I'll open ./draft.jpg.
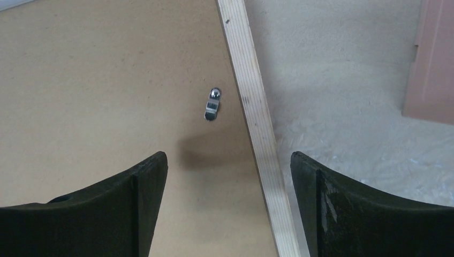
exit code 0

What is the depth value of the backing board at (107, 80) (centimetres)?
16.7 centimetres, roughly.
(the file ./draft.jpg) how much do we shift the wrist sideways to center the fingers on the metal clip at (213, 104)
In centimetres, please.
Probably 1.1 centimetres to the left.
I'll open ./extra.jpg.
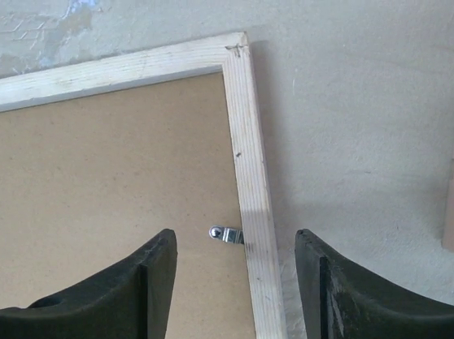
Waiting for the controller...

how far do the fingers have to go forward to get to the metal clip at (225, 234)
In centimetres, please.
The metal clip at (225, 234) is 2.9 centimetres ahead.
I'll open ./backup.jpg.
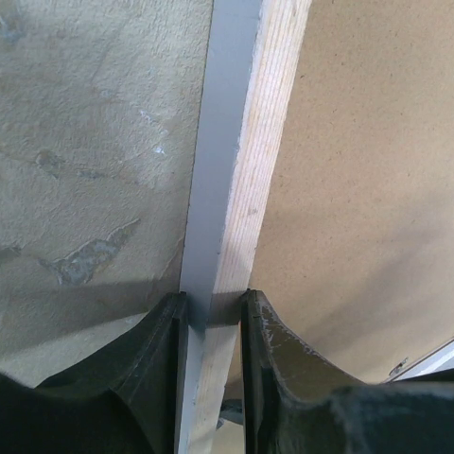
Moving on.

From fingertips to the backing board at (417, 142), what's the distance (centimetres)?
Around 11.6 centimetres, I'd say.
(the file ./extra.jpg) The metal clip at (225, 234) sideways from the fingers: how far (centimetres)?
Maybe 0.6 centimetres to the left.
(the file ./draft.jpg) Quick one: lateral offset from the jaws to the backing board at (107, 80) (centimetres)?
8.8 centimetres to the left, approximately.
